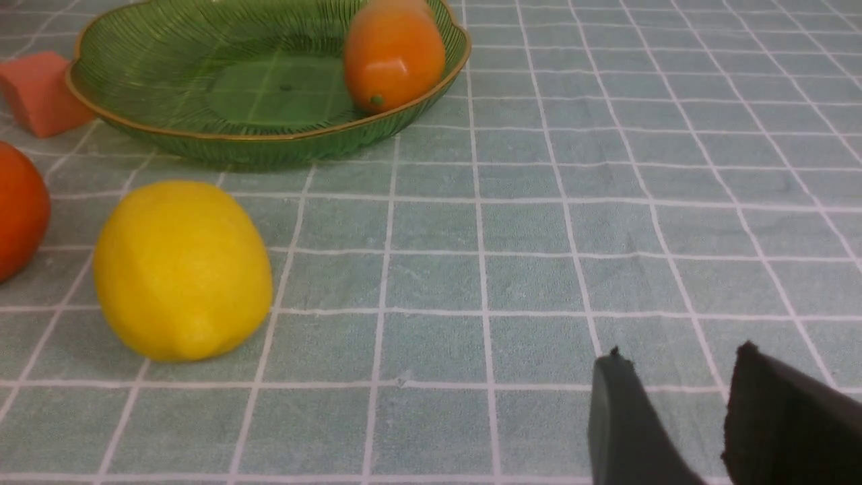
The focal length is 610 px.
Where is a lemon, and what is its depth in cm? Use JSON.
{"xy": [180, 258], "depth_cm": 23.2}
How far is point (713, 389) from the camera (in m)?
0.256
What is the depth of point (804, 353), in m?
0.271
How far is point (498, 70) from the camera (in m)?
0.464
